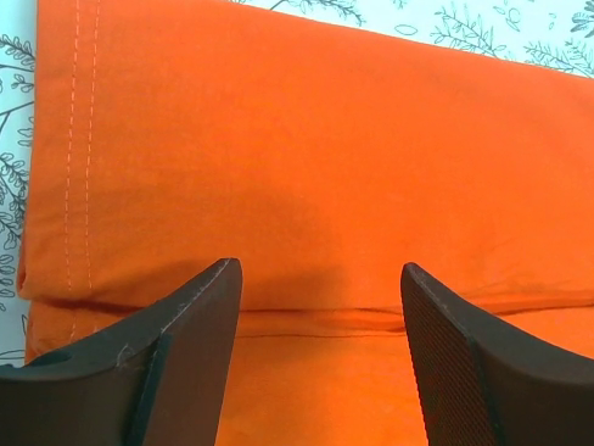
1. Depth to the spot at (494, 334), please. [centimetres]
9
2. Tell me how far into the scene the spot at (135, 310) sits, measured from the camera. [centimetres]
17
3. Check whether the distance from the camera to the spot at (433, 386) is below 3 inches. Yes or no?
No.
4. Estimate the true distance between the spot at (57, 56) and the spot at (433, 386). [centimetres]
15
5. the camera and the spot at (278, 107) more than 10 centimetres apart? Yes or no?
Yes.
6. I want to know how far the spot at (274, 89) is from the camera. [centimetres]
18
